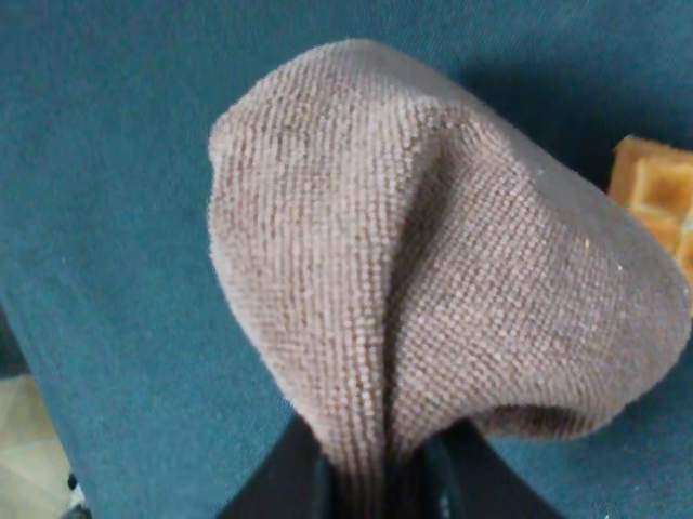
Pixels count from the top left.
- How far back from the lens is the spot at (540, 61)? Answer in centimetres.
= 31.6
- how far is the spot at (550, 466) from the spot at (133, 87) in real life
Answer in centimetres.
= 30.4
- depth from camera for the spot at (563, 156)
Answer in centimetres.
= 32.1
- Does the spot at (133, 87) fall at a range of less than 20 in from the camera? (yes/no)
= Yes.
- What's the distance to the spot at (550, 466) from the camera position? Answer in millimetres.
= 347
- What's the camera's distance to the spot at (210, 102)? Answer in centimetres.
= 35.8
